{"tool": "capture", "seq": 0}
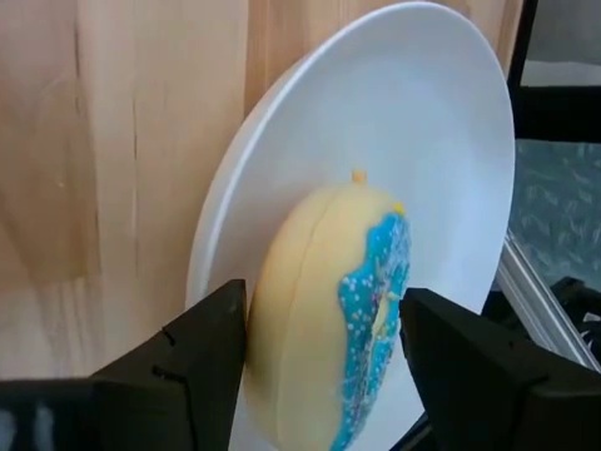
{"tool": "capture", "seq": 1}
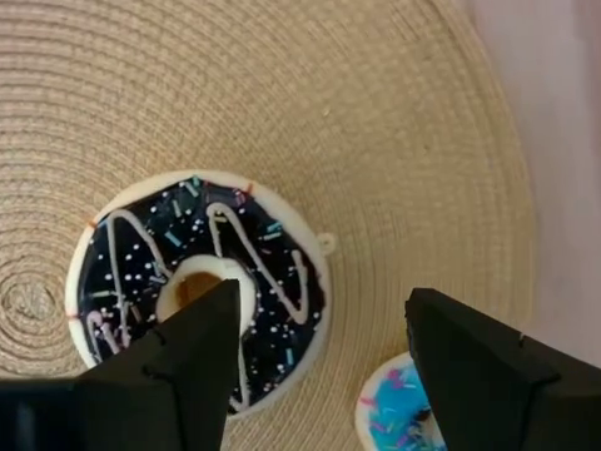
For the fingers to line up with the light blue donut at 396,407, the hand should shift 0.027 metres right.
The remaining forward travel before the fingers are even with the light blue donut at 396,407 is 0.017 metres.
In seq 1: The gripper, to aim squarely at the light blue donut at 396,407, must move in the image down.
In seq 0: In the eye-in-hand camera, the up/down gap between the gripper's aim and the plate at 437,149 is 0.026 metres up.
